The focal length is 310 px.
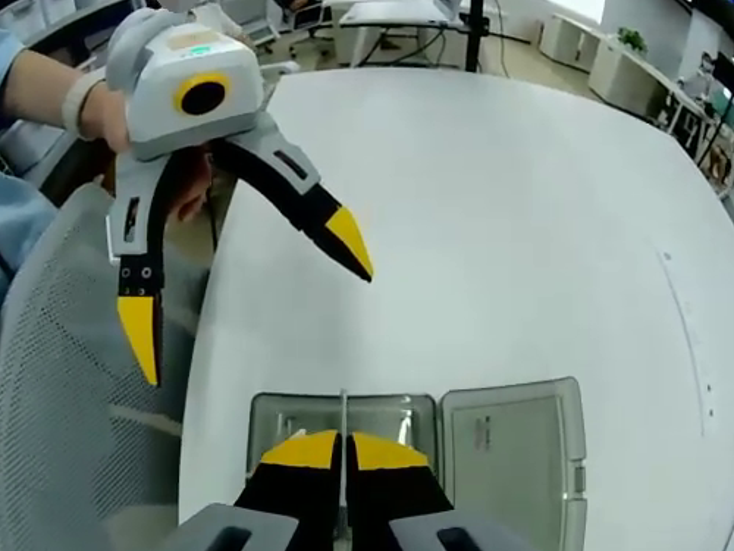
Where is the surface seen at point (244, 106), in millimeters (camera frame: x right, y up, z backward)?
(-63, 92, -139)

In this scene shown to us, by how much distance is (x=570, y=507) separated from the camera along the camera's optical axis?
0.139 meters

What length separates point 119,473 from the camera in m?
0.172

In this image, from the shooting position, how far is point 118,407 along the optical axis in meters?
0.194

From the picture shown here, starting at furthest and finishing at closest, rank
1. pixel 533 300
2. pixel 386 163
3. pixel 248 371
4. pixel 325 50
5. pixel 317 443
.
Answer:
pixel 325 50, pixel 386 163, pixel 533 300, pixel 248 371, pixel 317 443

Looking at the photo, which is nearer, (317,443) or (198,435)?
(317,443)

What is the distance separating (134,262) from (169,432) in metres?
0.208

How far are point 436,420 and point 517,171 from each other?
1.074 ft

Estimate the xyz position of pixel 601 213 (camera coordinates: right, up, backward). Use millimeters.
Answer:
(312, 86, -321)

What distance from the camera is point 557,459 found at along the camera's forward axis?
0.163 m

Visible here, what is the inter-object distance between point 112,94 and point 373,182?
0.275m

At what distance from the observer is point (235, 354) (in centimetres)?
23.6

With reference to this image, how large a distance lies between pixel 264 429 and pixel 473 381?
15.7cm

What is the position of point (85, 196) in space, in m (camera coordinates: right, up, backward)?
(-0.218, 0.068, -0.163)

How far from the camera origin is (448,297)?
0.856 ft

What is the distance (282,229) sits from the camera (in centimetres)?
30.6

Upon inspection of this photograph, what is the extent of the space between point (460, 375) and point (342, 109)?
0.412m

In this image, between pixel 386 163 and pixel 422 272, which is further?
pixel 386 163

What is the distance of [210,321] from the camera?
0.829ft

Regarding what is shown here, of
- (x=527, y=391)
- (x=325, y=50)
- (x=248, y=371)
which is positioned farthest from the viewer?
(x=325, y=50)

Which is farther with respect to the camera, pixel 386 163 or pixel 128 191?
pixel 386 163

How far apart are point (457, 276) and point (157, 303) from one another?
0.234 m

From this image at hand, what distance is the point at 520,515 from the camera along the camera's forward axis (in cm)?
14.5
